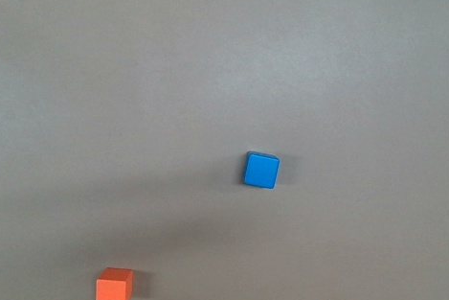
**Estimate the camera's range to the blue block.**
Approximately 59.5 centimeters.

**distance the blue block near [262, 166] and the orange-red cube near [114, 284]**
They're about 31.8 centimeters apart.

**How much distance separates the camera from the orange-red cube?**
Looks like 62.2 centimeters.

